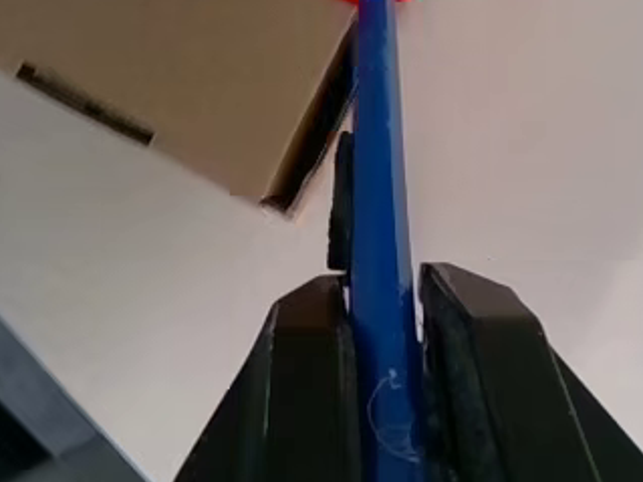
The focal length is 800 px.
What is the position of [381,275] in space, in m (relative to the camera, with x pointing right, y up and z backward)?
(0.006, -0.004, -0.086)

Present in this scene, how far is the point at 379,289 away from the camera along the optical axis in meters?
0.085

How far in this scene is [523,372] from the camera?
0.071 metres

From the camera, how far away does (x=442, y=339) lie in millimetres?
79

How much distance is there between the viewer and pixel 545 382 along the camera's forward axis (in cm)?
7.0

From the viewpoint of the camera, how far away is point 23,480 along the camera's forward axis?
0.447 meters

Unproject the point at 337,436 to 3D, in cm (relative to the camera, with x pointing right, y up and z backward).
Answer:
(0.1, -1.6, -6.5)

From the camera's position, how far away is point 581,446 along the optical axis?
0.214 ft

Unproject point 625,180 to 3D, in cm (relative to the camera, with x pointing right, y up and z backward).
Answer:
(8.1, 1.6, -21.0)

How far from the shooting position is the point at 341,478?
6.2 centimetres

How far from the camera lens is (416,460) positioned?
0.229 ft

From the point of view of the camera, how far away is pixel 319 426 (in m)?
0.066
